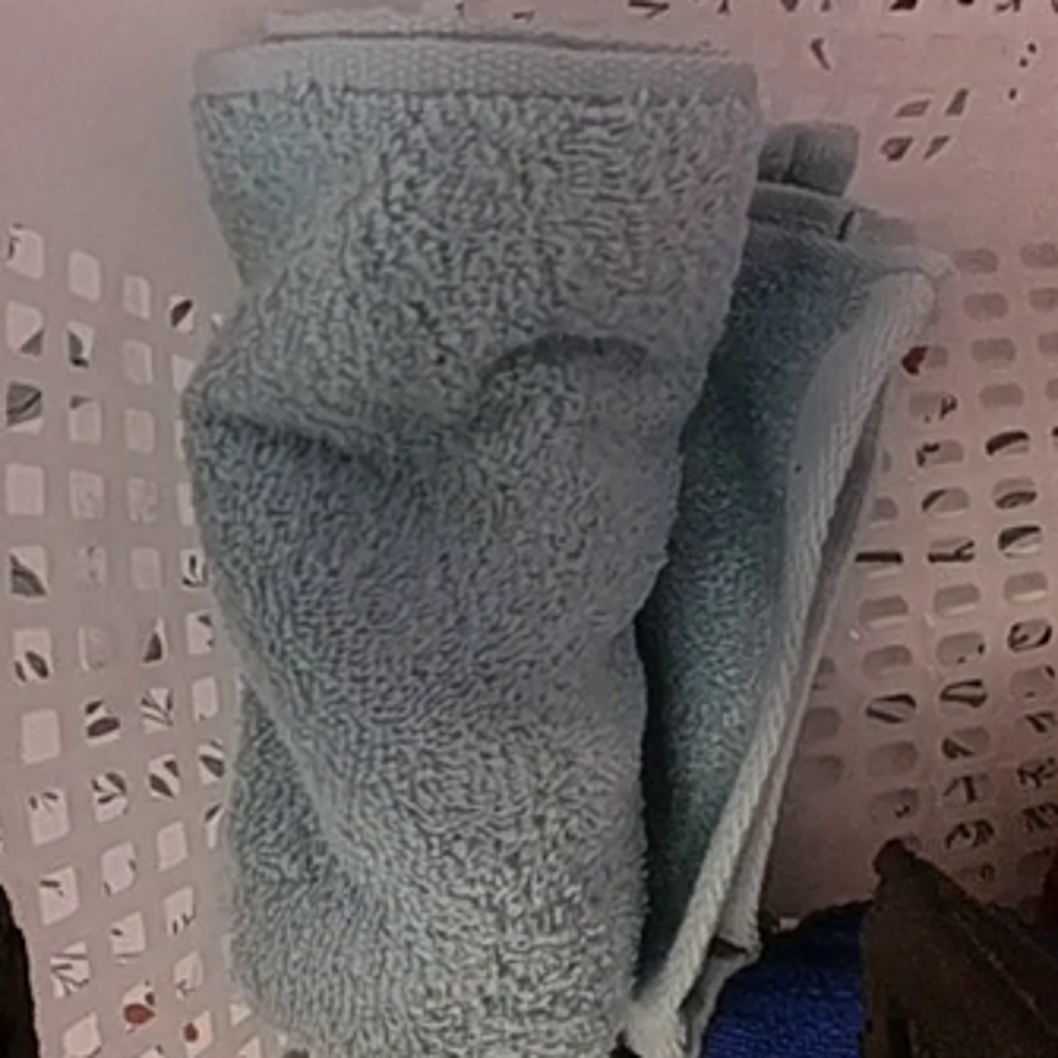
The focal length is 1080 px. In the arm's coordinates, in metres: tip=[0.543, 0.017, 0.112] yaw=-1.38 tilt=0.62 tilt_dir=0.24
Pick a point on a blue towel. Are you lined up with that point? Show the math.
Blue towel: pixel (832, 295)
Going straight down, the gripper lands at: (458, 853)
Offset right in the picture ≈ 0.059 m
Offset up in the picture ≈ 0.076 m
Picture right, in the arm's axes = (cos(yaw), sin(yaw)) = (cos(-1.38), sin(-1.38)) = (0.190, -0.982)
Picture up, in the arm's axes = (-sin(yaw), cos(yaw)) = (0.982, 0.190)
Move = offset right × picture right + offset up × picture up = 0.059 × (0.190, -0.982) + 0.076 × (0.982, 0.190) = (0.086, -0.043) m
New position = tip + move = (0.543, 0.017) + (0.086, -0.043) = (0.629, -0.026) m
Distance to move = √(0.086² + (-0.043)²) = 0.096 m
Lined up (within 0.02 m)? 0.096 ≥ 0.02, so no
